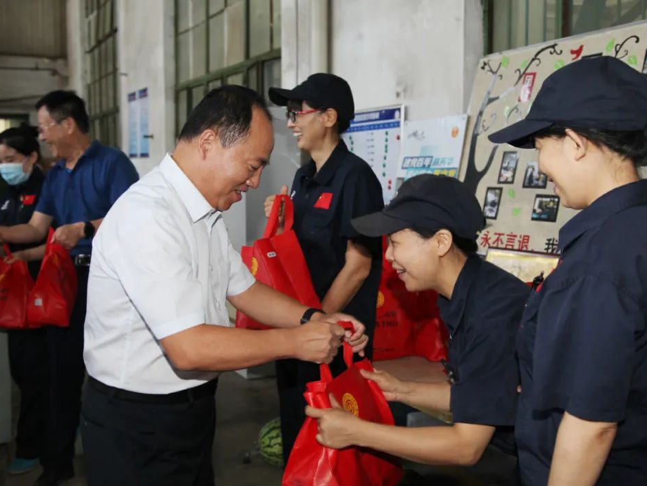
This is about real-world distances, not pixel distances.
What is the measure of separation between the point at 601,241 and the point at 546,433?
1.16 ft

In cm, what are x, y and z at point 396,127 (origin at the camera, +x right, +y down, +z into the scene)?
(41, -65, 375)

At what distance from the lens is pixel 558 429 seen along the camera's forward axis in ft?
3.70

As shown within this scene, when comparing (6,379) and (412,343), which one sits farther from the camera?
(6,379)

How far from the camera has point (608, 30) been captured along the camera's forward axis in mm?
2589

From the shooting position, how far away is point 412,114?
3660 mm

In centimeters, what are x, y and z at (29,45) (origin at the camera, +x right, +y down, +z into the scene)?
(-541, -364, 1235)

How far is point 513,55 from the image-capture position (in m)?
3.03

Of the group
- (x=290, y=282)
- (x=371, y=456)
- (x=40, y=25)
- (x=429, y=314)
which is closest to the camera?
(x=371, y=456)

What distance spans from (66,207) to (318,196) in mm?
1315

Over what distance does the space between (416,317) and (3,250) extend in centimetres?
211

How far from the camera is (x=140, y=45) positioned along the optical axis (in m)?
8.83

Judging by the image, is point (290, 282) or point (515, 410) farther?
point (290, 282)

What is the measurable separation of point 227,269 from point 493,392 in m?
0.75

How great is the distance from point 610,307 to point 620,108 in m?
0.32

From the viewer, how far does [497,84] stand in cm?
307

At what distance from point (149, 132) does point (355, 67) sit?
4.86 metres

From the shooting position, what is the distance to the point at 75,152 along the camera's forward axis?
310 centimetres

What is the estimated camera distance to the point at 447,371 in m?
1.68

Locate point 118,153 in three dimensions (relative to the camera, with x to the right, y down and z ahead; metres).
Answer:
(-0.95, -0.42, 3.12)

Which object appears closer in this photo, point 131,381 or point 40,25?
point 131,381

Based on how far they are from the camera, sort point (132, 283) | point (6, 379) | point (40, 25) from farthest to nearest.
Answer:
point (40, 25) > point (6, 379) > point (132, 283)

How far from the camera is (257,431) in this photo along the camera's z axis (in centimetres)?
374
